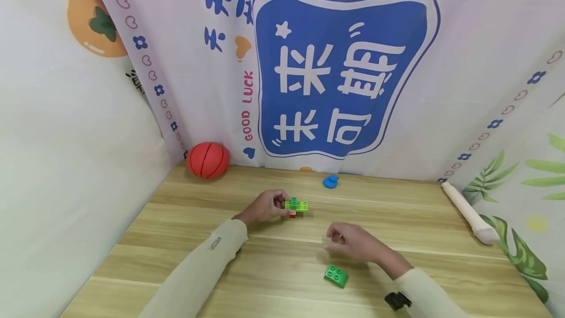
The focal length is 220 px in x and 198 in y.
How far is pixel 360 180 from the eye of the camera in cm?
75.8

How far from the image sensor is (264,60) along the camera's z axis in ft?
1.636

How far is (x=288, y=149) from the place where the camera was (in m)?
0.704

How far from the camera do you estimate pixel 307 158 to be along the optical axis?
29.42 inches

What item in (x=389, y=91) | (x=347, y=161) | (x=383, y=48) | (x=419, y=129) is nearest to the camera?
(x=383, y=48)

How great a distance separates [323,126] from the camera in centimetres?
64.3

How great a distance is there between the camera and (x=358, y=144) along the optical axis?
2.263ft

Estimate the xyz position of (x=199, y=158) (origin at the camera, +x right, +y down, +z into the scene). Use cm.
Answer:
(-24.7, -0.3, 65.2)

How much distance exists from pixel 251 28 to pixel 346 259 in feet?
2.098

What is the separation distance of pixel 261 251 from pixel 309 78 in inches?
19.01

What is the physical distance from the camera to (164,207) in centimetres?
64.0

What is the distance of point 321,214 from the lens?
2.088 feet

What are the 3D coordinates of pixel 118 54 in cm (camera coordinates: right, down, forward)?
(-37.4, -26.5, 50.4)

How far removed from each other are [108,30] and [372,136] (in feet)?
2.343

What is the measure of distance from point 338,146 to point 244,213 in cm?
37.3

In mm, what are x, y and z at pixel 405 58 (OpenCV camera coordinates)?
(280, -254, 489)

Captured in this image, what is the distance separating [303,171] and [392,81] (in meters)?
0.432

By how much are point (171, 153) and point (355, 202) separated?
24.99 inches

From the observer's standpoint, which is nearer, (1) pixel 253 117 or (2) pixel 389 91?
(2) pixel 389 91

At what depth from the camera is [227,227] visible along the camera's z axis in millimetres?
456

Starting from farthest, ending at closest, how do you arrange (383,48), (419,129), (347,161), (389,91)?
1. (347,161)
2. (419,129)
3. (389,91)
4. (383,48)

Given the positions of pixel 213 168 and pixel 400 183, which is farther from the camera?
pixel 400 183

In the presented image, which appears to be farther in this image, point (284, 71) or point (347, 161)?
point (347, 161)
